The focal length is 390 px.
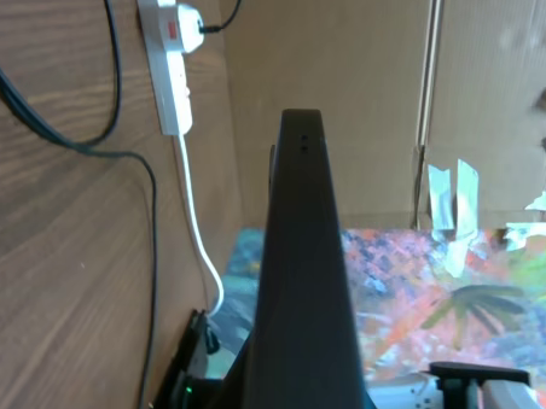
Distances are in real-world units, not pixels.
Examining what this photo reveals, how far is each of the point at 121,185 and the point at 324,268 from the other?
0.379 m

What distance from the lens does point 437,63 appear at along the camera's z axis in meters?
0.838

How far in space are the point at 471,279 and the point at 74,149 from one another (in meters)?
1.053

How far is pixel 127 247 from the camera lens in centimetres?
42.4

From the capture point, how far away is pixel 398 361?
1.205 metres

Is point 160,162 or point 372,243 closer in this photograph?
point 160,162

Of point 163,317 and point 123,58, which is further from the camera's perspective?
point 163,317

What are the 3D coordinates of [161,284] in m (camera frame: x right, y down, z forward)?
(-0.142, 0.102, 0.512)

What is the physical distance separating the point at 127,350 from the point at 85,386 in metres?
0.075

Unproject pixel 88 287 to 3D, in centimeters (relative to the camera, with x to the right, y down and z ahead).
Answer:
(-16.1, 7.3, 35.5)

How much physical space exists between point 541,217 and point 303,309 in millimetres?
1136

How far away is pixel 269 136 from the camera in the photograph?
935 mm

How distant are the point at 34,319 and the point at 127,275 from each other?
13.6 cm

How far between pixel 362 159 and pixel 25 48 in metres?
0.762

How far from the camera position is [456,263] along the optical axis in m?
1.041

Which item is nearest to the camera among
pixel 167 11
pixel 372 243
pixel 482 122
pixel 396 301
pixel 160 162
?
pixel 167 11

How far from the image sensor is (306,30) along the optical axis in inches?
32.75

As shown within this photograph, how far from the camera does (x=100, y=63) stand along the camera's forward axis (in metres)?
0.378

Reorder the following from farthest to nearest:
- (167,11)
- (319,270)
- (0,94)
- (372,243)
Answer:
(372,243) → (167,11) → (0,94) → (319,270)

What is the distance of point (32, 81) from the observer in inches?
11.42

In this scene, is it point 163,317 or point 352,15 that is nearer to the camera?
point 163,317

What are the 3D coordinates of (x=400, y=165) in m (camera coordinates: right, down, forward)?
(0.311, -0.094, 0.937)

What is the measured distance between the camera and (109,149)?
39.1 centimetres
